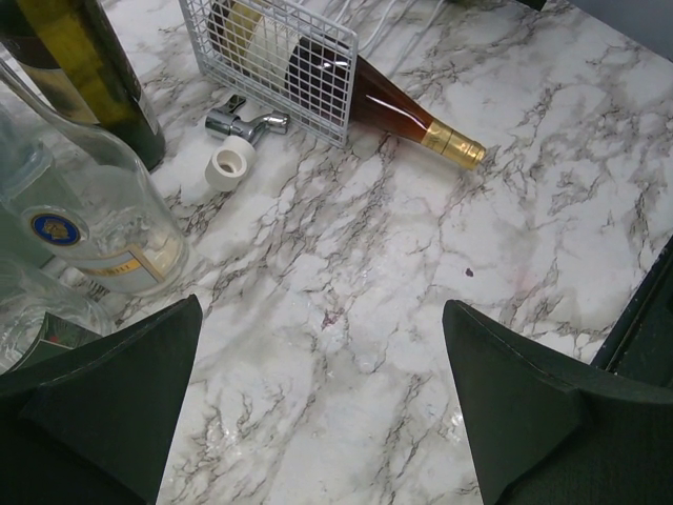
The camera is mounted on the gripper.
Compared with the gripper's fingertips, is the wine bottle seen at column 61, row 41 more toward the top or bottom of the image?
The wine bottle seen at column 61, row 41 is closer to the top edge than the gripper's fingertips.
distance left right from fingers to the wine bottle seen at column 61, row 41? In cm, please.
Best guess: 19.2 cm left.
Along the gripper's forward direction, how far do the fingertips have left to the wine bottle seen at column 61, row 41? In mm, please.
224 mm ahead.
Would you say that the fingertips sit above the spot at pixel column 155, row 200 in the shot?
No.
